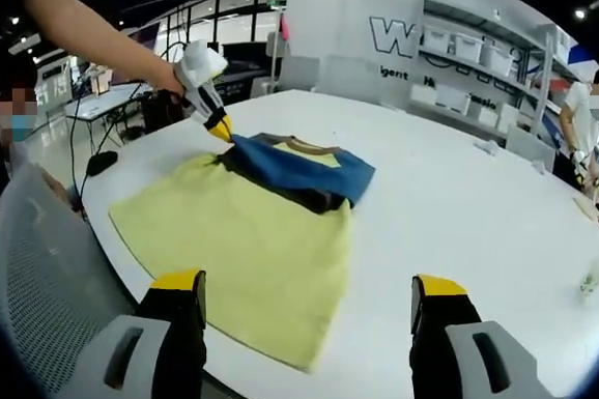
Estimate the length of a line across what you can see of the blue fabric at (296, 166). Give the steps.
True size ≈ 23.2 cm
Endpoints: (245, 155), (369, 182)
Apparent size = √((369 − 245)² + (182 − 155)²) = 127 px
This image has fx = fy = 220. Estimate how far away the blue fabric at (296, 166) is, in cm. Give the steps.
Depth = focal length × true size ÷ apparent size = 220 × 23.2 ÷ 127 = 40.2 cm
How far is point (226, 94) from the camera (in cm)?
221.6
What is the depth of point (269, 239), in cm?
26.4
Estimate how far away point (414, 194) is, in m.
0.377
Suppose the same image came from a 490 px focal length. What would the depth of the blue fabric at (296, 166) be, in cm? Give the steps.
Depth = focal length × true size ÷ apparent size = 490 × 23.2 ÷ 127 = 89.5 cm
